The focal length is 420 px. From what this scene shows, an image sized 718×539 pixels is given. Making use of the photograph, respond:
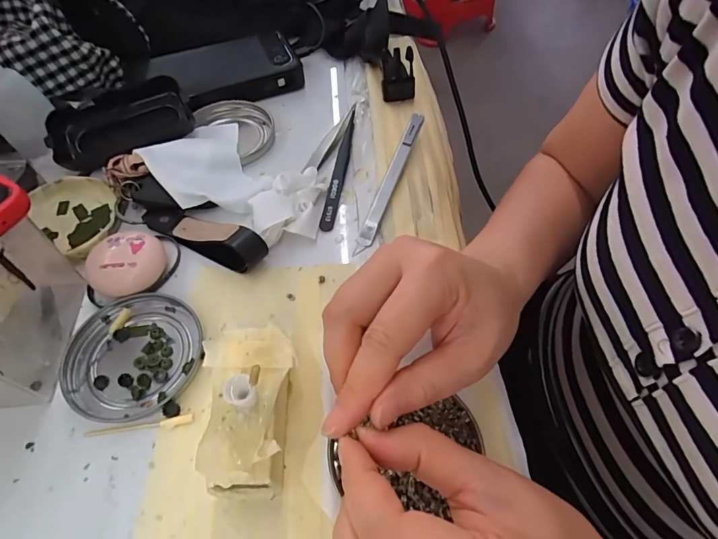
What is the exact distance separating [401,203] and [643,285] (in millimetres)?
164

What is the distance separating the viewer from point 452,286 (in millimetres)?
185

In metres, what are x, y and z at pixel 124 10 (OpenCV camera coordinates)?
(-0.223, -0.246, 0.402)

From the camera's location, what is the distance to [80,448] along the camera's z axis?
0.760 feet

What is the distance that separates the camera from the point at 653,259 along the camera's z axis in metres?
0.213

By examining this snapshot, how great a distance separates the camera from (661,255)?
0.210 m

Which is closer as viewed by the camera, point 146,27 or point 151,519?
point 151,519

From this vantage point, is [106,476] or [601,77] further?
[601,77]

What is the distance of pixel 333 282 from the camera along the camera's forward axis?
290 millimetres

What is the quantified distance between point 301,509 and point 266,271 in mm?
149

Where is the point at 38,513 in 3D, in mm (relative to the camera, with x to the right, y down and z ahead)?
(-162, 123, 214)

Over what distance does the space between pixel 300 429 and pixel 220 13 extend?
0.447 m

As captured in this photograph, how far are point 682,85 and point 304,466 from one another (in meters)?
0.270

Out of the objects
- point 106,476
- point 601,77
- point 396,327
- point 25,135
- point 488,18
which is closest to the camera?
point 396,327

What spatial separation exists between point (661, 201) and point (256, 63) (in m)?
0.384

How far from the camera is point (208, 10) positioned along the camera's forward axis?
44.9cm

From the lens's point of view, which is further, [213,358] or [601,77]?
[601,77]

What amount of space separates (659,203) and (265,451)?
22.5 centimetres

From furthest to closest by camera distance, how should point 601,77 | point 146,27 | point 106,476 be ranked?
point 146,27 → point 601,77 → point 106,476

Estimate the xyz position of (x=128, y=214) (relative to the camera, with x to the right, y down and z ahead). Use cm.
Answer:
(-17.3, -4.1, 31.8)

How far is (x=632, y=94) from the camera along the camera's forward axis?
0.811 feet

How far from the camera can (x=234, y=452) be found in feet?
0.650

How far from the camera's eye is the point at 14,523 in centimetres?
21.2
